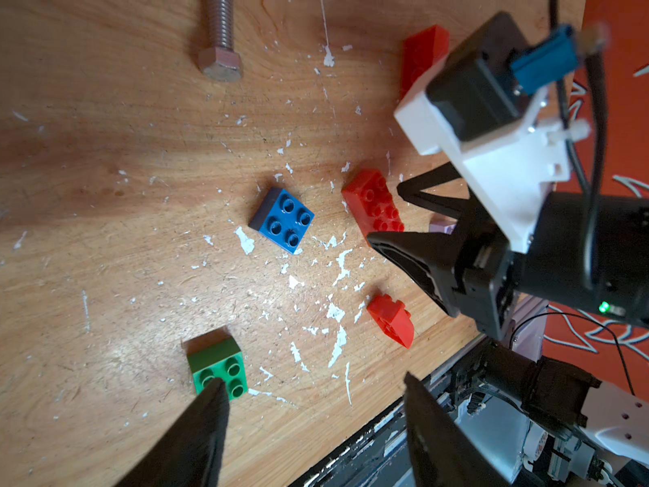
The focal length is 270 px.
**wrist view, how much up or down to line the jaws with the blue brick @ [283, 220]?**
1.5 centimeters up

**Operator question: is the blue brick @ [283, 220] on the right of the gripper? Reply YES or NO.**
NO

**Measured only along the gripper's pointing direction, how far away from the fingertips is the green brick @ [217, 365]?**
5.9 centimeters

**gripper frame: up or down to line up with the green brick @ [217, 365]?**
down

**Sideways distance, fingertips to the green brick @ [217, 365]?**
6.0 centimeters to the left

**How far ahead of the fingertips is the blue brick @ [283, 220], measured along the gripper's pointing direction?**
10.5 centimeters

